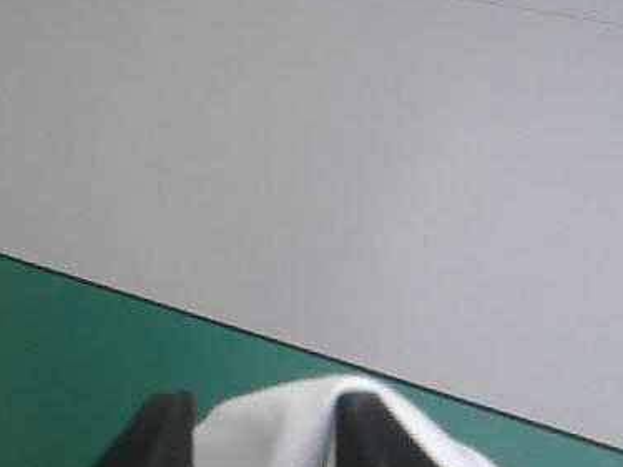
Can you tell how far the spot at pixel (334, 19) is from the camera? Report lengths in cm.
50.5
What's the z-distance of the spot at pixel (58, 401) from the camera? Report lengths in cm.
31.9
How much distance separates the camera from the spot at pixel (514, 266)? Report lengths in cm.
37.1
